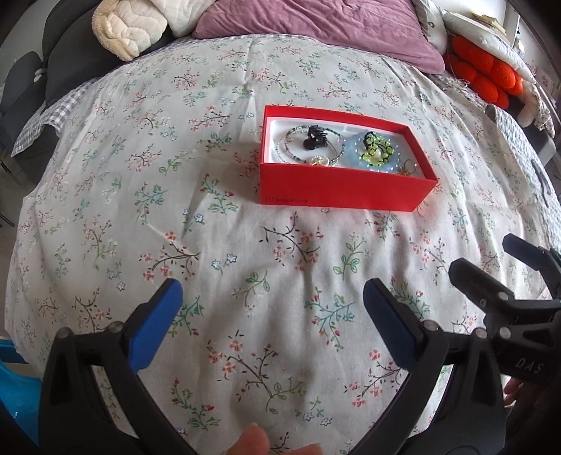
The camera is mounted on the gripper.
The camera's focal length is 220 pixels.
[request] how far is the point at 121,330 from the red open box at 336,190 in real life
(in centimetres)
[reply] About 19 cm
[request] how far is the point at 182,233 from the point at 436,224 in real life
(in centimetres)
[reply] About 28 cm
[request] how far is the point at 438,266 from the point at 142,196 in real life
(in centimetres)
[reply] About 33 cm
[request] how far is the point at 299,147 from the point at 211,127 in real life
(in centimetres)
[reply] About 13 cm
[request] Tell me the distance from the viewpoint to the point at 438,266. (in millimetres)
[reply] About 175 mm
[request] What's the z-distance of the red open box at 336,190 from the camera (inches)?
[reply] About 7 in
